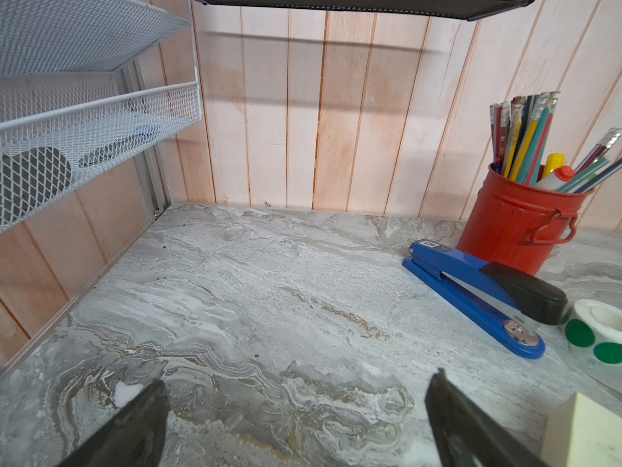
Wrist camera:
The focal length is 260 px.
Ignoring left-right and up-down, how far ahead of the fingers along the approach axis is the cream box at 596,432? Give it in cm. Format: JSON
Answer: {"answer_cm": 3.2}
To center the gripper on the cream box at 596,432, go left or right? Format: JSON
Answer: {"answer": "right"}
